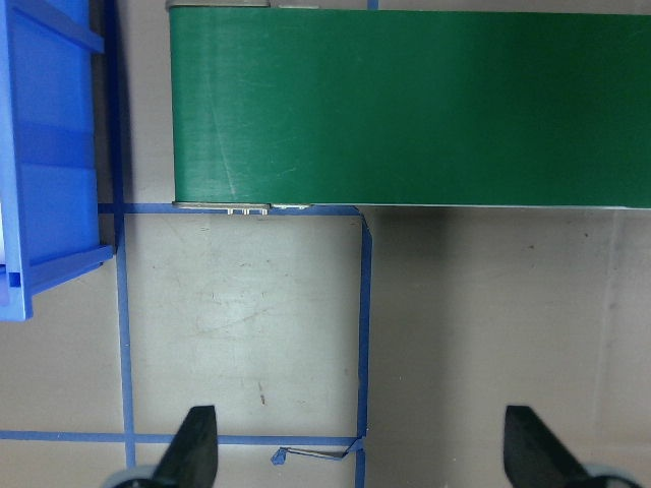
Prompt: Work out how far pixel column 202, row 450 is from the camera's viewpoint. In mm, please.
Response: 130 mm.

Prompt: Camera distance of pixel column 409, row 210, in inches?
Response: 17.8 in.

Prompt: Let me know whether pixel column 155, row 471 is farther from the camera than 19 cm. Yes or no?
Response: No.

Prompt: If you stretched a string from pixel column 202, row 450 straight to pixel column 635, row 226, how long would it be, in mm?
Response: 470 mm.

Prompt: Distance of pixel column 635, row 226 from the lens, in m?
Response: 0.455 m.

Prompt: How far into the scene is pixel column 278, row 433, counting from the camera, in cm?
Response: 48.7 cm.

